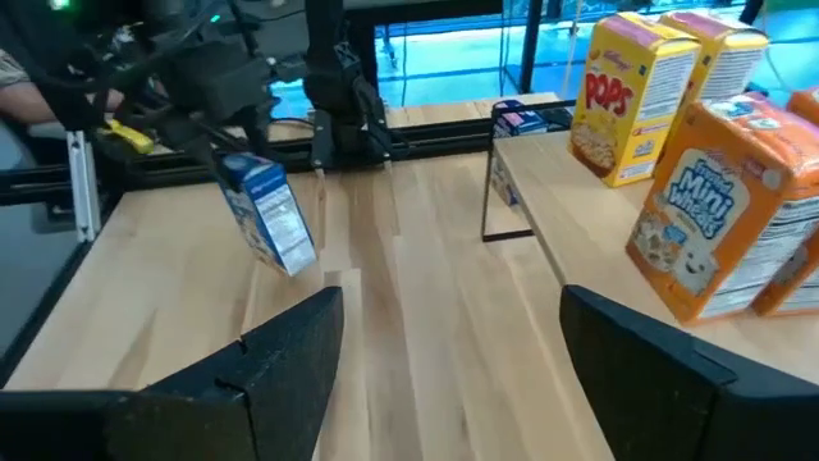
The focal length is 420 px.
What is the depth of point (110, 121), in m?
0.32
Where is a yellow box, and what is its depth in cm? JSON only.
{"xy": [735, 44], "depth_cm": 29.3}
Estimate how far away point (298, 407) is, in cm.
7.7
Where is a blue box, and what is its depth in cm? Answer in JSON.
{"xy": [262, 204], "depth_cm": 39.1}
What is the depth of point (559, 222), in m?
0.34
